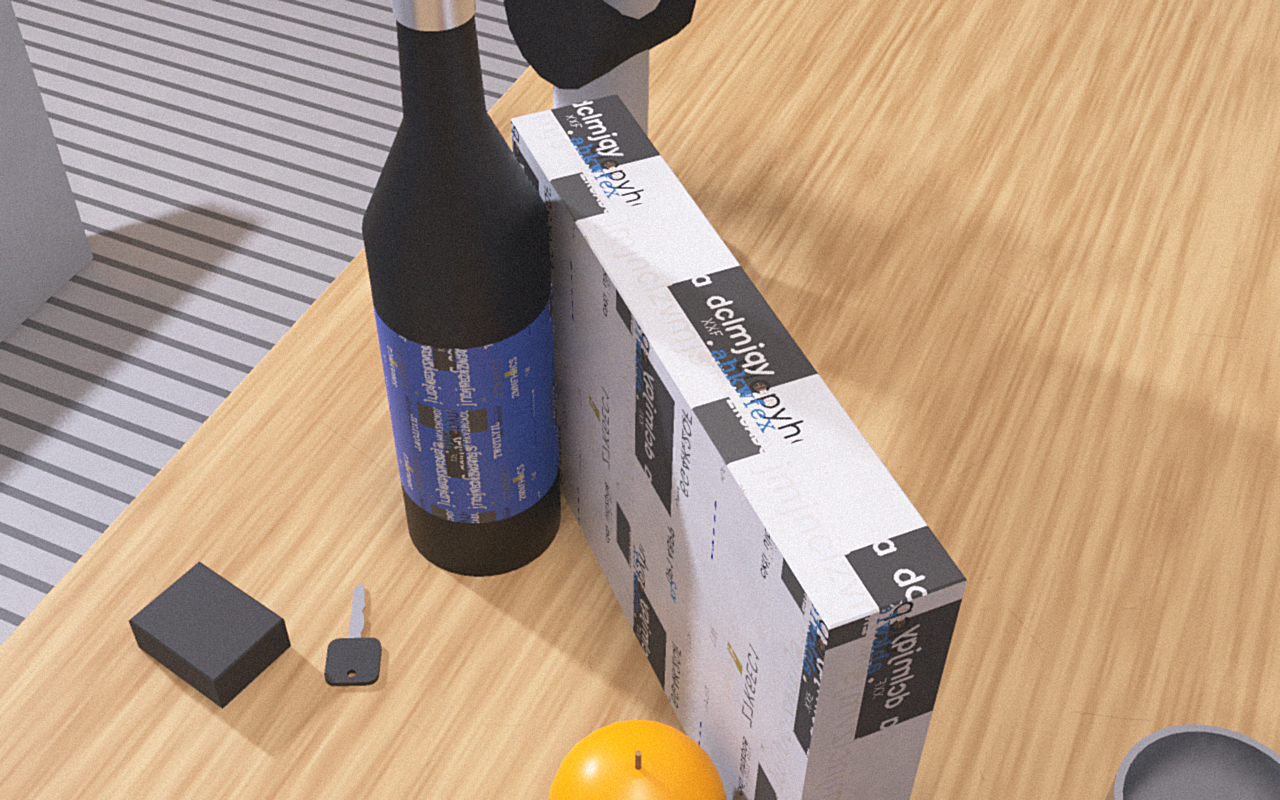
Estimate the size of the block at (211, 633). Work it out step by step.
True size ≈ 6.0 cm
Endpoints: (159, 595), (263, 671)
Size in pixels = √((263 - 159)² + (671 - 595)²) = 129 px
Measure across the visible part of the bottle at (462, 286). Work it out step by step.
True size ≈ 7.4 cm
Endpoints: (371, 291), (551, 283)
Size in pixels = √((551 - 371)² + (291 - 283)²) = 180 px
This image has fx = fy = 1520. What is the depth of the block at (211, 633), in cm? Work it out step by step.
Distance from the camera = focal length × true size / size in pixels = 1520 × 6.0 / 129 = 70.7 cm
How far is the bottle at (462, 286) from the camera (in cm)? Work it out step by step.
Distance from the camera = focal length × true size / size in pixels = 1520 × 7.4 / 180 = 62.5 cm
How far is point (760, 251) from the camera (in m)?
0.899
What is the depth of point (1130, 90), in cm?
102.0
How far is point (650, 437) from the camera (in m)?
0.592
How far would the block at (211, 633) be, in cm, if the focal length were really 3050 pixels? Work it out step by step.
Distance from the camera = focal length × true size / size in pixels = 3050 × 6.0 / 129 = 141.9 cm
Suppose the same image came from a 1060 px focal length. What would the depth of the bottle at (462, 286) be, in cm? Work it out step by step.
Distance from the camera = focal length × true size / size in pixels = 1060 × 7.4 / 180 = 43.6 cm
